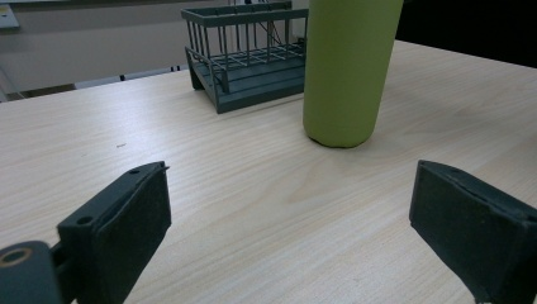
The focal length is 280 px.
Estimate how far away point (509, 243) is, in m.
0.057
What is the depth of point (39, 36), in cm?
119.4
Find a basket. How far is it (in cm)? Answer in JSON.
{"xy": [247, 67], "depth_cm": 37.8}
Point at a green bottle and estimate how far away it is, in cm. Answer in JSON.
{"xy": [351, 24], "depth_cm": 19.5}
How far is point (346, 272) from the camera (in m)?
0.152
